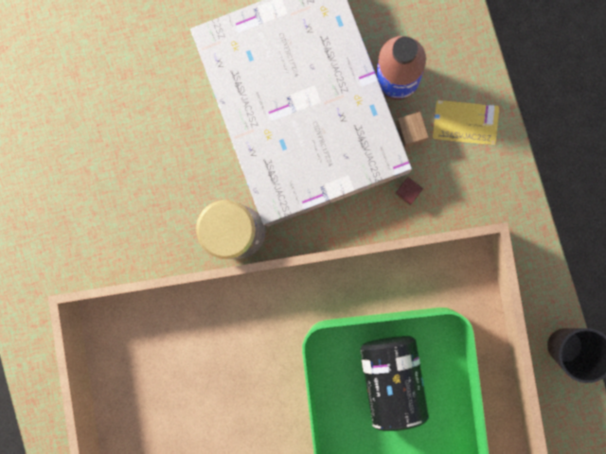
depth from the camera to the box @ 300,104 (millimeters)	963
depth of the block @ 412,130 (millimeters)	968
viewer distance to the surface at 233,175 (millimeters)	1023
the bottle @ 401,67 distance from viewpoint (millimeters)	882
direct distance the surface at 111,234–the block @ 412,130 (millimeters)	442
